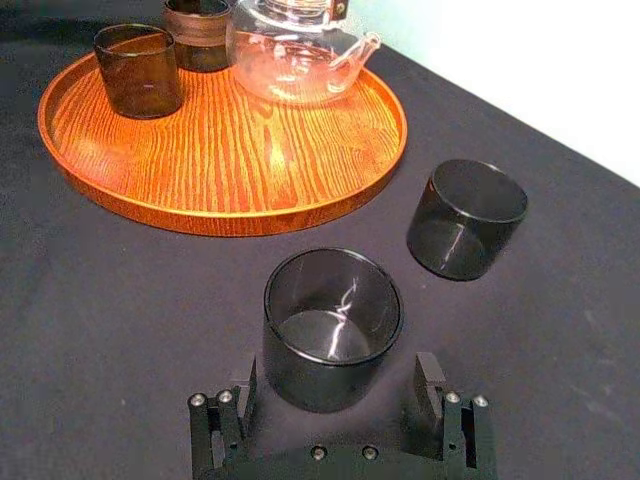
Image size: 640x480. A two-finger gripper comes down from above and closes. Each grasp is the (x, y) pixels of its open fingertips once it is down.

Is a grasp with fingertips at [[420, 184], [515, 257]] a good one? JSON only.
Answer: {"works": true}

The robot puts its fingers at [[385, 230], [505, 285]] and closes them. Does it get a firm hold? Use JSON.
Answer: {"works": false, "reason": "slips"}

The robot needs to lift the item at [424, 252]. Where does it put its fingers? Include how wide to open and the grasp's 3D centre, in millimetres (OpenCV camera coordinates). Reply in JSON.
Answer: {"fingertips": [[408, 192], [523, 245]], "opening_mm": 85, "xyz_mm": [98, -20, 274]}

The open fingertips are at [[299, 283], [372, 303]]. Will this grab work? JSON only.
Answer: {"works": false, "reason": "too_narrow"}

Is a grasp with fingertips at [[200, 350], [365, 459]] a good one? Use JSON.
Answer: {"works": false, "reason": "slips"}

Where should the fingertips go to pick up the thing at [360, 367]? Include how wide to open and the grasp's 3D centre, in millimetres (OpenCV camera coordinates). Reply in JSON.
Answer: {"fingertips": [[247, 334], [395, 375]], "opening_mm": 87, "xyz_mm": [-1, 61, 223]}

